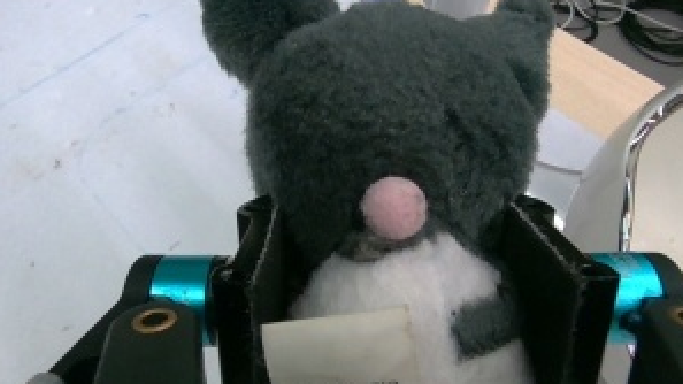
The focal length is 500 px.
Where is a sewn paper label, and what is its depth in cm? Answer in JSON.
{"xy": [343, 371], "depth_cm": 6.9}
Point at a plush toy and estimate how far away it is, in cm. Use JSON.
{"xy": [396, 90], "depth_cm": 7.8}
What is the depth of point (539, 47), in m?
0.09
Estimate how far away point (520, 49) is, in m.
0.09
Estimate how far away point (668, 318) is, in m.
0.07
